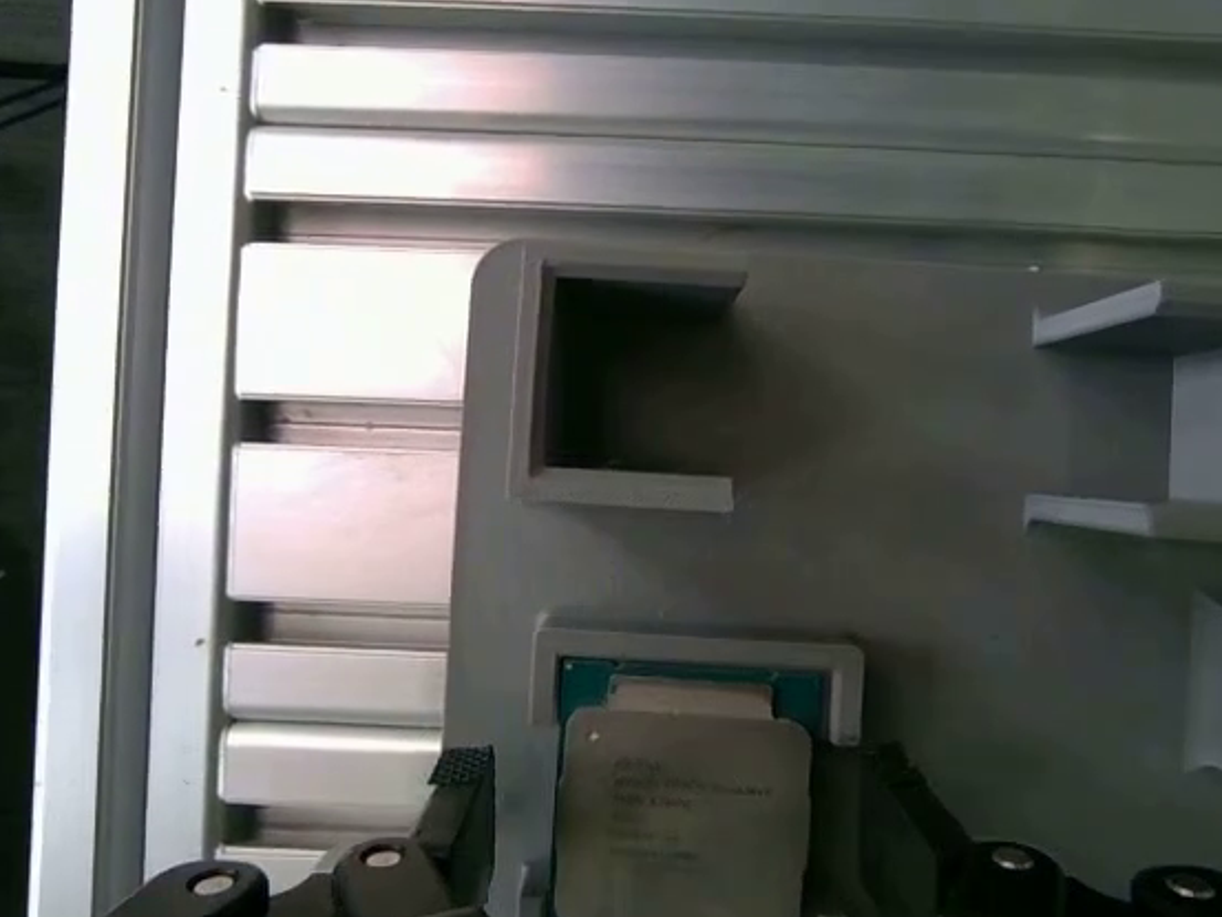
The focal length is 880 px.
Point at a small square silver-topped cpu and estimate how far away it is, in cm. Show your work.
Position in the image: (683, 807)
Opposite edges: (555, 819), (806, 835)
Span in the image = sqrt((806 - 555)^2 + (835 - 819)^2) = 252 px
True span: about 4.3 cm
Distance = focal length * true span / span in the image = 880 * 4.3 / 252 = 15.0 cm
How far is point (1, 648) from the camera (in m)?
1.01
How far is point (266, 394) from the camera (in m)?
0.17
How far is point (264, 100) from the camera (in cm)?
17.4
